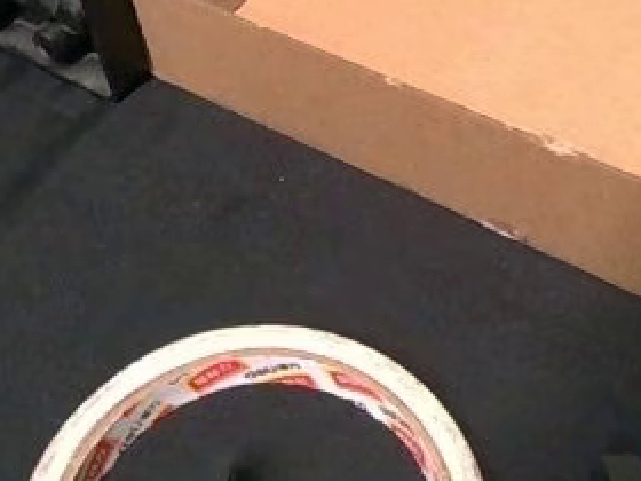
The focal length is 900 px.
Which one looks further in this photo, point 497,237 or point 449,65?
point 449,65

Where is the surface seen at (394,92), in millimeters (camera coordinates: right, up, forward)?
(17, 34, 209)

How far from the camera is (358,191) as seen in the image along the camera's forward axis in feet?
0.78

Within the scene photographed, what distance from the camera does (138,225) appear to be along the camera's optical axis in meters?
0.24

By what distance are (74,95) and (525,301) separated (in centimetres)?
14.7

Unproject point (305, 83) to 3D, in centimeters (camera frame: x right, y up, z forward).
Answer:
(-0.4, 4.0, 22.7)

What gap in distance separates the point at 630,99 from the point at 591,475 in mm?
113

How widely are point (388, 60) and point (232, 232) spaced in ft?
0.24

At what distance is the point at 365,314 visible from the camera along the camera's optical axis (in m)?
0.21

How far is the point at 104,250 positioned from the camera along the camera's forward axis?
233mm

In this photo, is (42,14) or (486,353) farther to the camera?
(42,14)

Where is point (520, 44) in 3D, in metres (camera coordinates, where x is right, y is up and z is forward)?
(0.060, 0.059, 0.265)

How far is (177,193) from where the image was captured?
0.24 m

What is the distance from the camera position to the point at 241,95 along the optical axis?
249 millimetres

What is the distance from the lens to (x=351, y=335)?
21.0cm

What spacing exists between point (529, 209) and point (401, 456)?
65mm

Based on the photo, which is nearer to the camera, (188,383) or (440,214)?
(188,383)

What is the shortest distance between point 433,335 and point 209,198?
2.84 inches

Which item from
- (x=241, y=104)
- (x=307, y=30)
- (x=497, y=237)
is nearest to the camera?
(x=497, y=237)

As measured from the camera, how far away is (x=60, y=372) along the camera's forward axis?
0.21 metres

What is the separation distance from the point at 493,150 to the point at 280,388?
0.07 metres

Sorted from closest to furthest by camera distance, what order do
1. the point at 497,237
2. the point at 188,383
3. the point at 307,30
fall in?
the point at 188,383
the point at 497,237
the point at 307,30

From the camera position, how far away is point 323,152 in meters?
0.25
